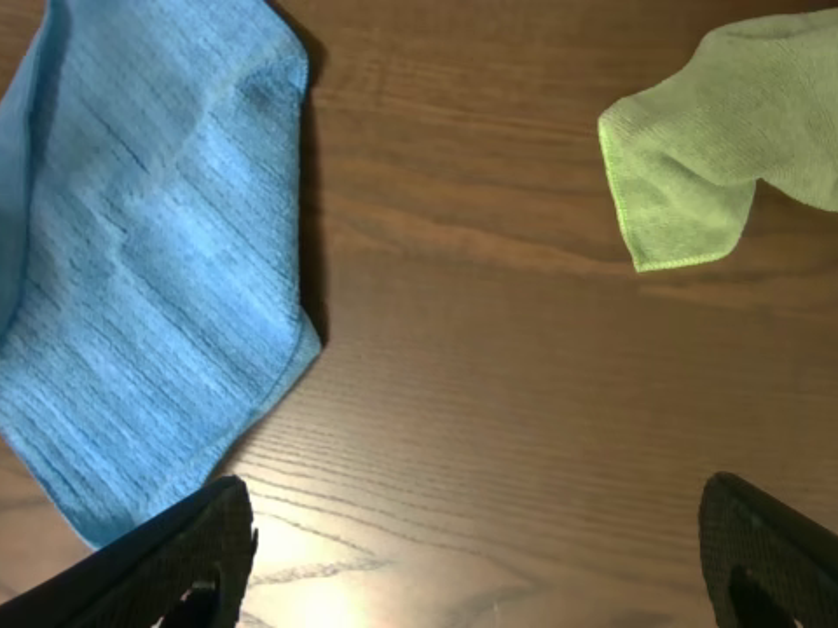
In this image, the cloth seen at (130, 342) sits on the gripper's left.
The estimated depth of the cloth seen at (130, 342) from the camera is 34 centimetres.
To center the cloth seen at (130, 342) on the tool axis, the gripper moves 21 centimetres to the left and 9 centimetres down.
